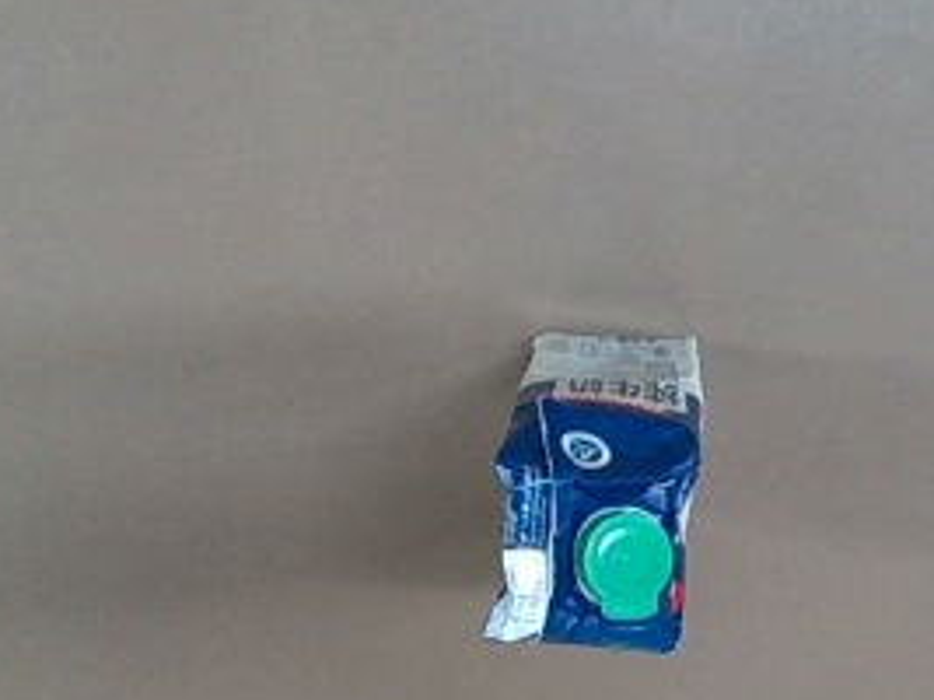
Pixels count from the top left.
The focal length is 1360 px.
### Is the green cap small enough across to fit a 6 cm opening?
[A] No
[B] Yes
[B]

